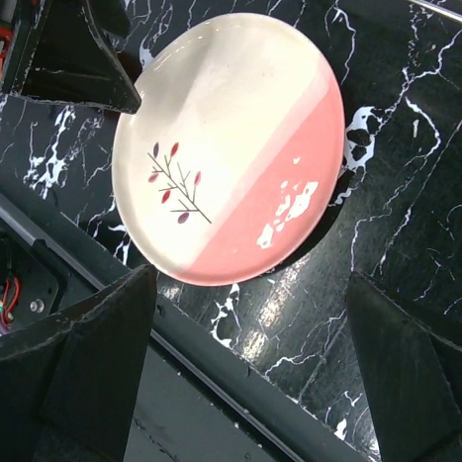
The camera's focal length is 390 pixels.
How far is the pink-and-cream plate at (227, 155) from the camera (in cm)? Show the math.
Real size ≈ 20.7 cm
Opposite edges: (172, 276), (284, 23)
Size in pixels = √((284 − 172)² + (276 − 23)²) = 277 px
Distance = focal length × real size / size in pixels = 390 × 20.7 / 277 = 29.1 cm
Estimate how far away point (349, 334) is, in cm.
25.4
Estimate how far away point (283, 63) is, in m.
0.281
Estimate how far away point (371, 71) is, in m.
0.259
